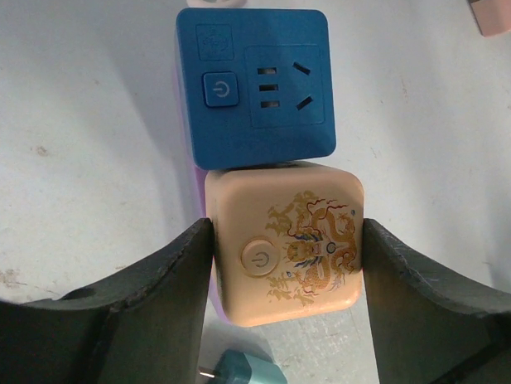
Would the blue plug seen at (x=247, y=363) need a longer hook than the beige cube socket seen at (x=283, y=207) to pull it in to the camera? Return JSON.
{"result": "yes"}

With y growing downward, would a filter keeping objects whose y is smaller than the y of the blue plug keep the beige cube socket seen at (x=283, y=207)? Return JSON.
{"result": "yes"}

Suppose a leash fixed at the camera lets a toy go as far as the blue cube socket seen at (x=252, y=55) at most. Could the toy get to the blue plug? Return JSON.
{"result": "no"}

